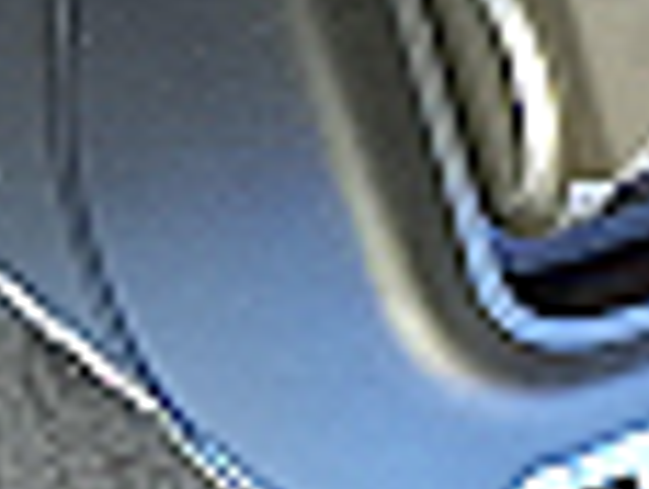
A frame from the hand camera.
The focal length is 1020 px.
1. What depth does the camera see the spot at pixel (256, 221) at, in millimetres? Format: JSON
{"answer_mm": 388}
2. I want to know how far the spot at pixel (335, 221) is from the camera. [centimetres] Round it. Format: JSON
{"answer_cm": 39}
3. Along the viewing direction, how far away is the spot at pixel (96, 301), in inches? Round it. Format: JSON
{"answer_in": 15}
